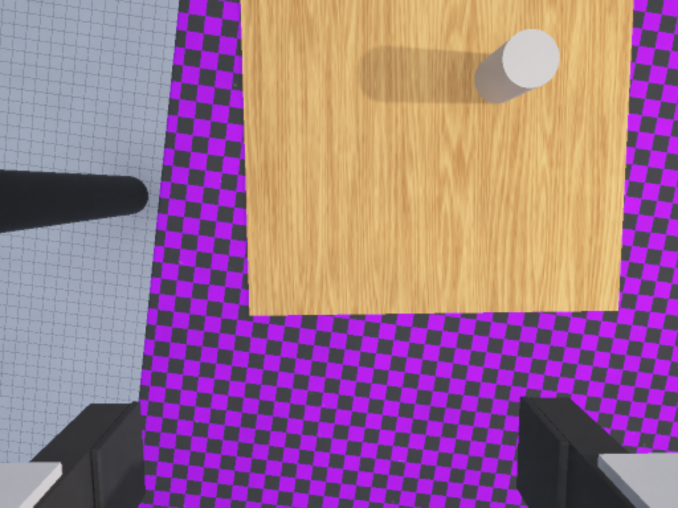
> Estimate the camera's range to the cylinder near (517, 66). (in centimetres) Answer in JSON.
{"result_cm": 36.1}
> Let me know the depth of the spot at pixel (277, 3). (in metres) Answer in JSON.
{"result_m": 0.421}
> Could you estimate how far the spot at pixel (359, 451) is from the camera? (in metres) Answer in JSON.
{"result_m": 0.465}
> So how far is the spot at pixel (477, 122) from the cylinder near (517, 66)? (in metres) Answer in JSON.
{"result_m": 0.075}
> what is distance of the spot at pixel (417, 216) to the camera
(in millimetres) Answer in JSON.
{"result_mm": 441}
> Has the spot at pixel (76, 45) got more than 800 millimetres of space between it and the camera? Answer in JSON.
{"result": true}
